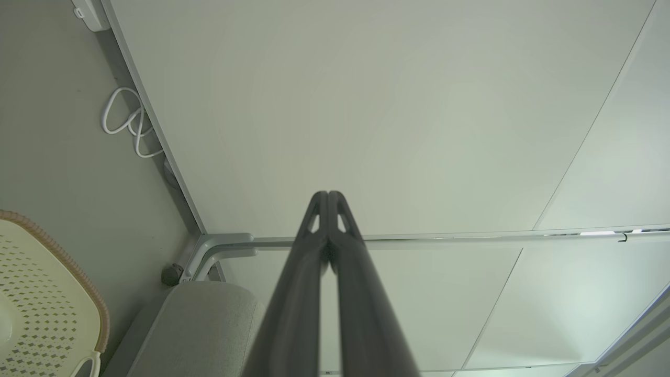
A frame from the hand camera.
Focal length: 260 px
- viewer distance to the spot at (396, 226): 35.4 inches
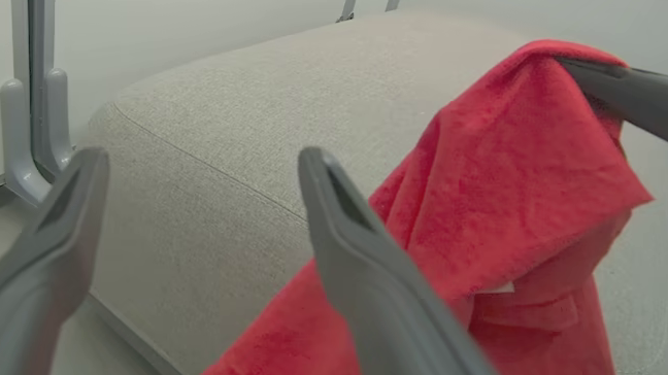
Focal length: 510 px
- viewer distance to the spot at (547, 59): 7.8 inches
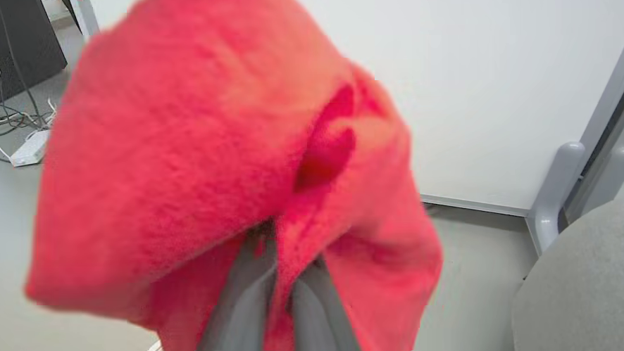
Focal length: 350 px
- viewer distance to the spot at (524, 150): 26.3 inches
